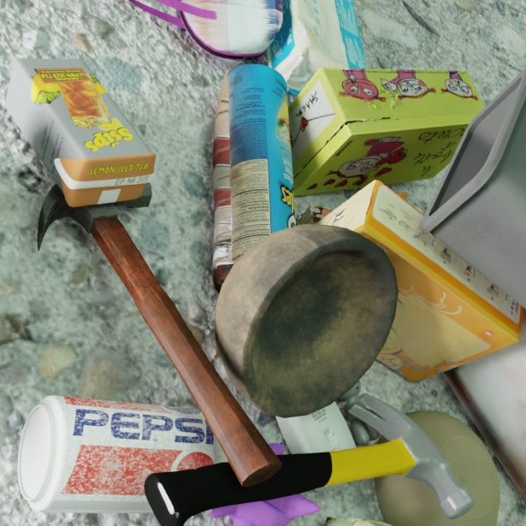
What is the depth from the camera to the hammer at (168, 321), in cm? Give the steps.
Opposite edges: (46, 195), (279, 466)
True span across the view ≈ 26.8 cm
Apparent span = √((279 - 46)² + (466 - 195)²) = 357 px
Focal length ≈ 780 px
Depth = focal length · true span / apparent span = 780 · 26.8 / 357 = 58.6 cm
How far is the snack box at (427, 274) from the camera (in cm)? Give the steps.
Opposite edges: (329, 212), (481, 357)
True span across the view ≈ 20.3 cm
Apparent span = √((481 - 329)² + (357 - 212)²) = 210 px
Depth = focal length · true span / apparent span = 780 · 20.3 / 210 = 75.4 cm
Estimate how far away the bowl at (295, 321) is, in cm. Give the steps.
Opposite edges: (306, 224), (306, 415)
True span across the view ≈ 15.7 cm
Apparent span = 415 - 224 = 191 px
Depth = focal length · true span / apparent span = 780 · 15.7 / 191 = 64.1 cm
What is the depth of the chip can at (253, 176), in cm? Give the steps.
Opposite edges: (241, 64), (241, 256)
True span across the view ≈ 18.1 cm
Apparent span = 256 - 64 = 192 px
Depth = focal length · true span / apparent span = 780 · 18.1 / 192 = 73.5 cm
